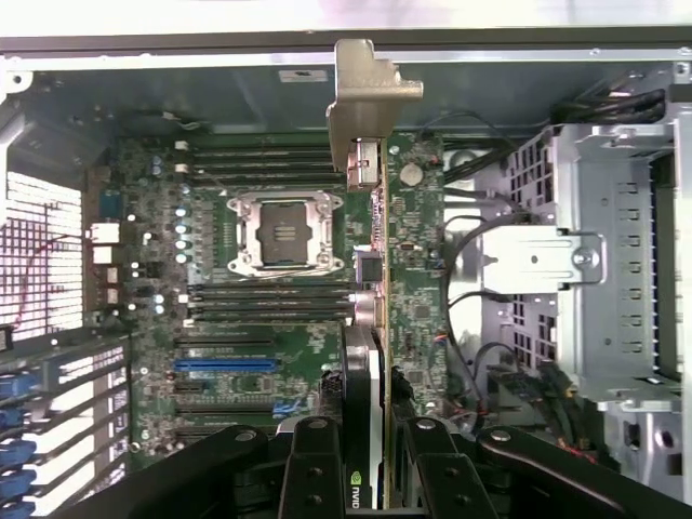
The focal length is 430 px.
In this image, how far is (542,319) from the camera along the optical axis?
1.074ft

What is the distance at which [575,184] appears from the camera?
301 millimetres

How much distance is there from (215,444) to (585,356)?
0.286m

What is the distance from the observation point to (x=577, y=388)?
0.896ft

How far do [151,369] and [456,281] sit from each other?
0.288 metres

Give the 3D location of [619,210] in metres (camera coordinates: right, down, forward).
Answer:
(0.195, -0.039, 0.300)

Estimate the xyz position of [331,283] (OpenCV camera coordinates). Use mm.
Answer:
(-12, 17, 380)

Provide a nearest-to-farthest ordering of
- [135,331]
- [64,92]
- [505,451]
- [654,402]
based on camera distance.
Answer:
[505,451]
[654,402]
[64,92]
[135,331]

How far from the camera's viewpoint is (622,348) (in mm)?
299

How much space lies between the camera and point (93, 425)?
329 millimetres

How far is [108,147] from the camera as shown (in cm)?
34.5

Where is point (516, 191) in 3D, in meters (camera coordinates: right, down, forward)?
(0.151, -0.064, 0.375)

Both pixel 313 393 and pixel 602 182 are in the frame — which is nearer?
pixel 602 182

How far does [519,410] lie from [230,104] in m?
0.311

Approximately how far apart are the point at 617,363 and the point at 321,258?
241 mm

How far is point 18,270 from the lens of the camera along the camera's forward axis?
10.97 inches

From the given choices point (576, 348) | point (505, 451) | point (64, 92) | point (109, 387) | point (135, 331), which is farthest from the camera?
point (135, 331)

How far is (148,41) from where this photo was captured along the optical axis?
0.779 feet

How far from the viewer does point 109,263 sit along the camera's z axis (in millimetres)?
363

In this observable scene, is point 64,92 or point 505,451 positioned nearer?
point 505,451

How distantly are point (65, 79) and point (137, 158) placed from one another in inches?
5.41

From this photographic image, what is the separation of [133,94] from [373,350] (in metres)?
0.262

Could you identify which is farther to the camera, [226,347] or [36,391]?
[226,347]
